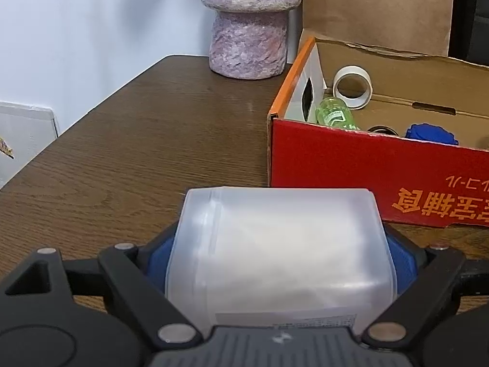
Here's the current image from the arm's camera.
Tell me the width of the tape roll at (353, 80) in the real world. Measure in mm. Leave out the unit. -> 47
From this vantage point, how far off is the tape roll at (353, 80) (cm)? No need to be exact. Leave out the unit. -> 42
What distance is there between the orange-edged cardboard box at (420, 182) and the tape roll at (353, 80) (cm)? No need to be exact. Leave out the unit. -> 22
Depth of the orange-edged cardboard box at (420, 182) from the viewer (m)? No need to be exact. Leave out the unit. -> 0.22
